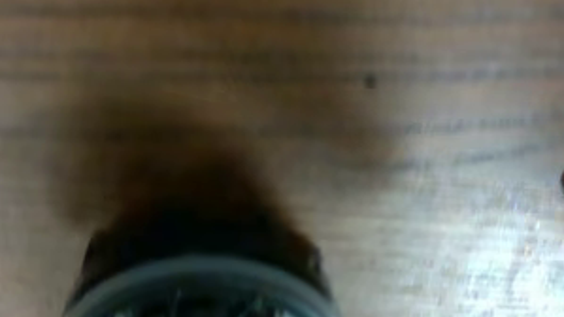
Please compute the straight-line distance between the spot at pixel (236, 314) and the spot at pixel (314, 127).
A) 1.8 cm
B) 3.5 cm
B

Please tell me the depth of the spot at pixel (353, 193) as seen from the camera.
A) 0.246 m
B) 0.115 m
B

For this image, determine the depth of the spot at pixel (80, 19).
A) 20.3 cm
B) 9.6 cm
B

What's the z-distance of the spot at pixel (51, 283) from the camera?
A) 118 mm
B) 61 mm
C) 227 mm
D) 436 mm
A

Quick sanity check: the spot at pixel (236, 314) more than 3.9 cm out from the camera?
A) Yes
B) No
A

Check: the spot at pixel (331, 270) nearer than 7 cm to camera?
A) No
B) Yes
A

